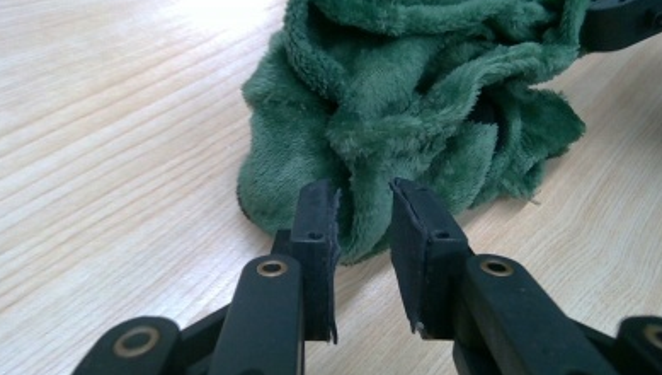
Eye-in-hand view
[request] How far is point 26,80 from me, looking through this camera? I need it in meters. No need to be exact. Format: JSON
[reply] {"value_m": 0.18}
[request] Assess if point 109,191 is at a larger distance from the camera than point 291,164. Format: JSON
[reply] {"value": true}
[request] How distant is point 499,29 from point 603,40? I need it in meters. No need to be exact. Format: JSON
[reply] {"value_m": 0.05}
